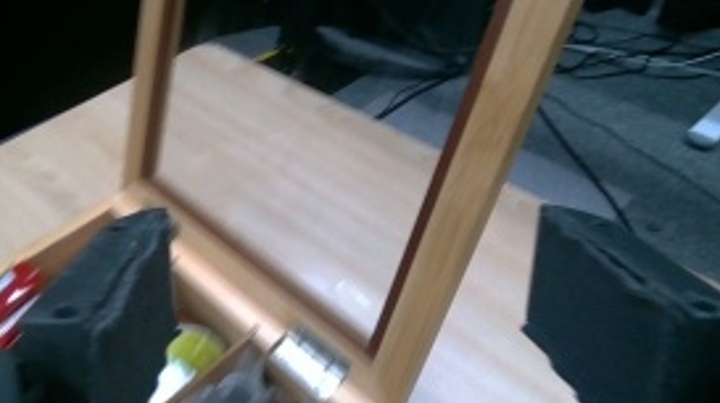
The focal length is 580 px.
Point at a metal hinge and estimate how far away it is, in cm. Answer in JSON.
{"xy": [304, 356], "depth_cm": 28.0}
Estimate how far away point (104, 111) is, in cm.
57.6
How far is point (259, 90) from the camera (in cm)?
31.3
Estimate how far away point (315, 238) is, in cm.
29.0
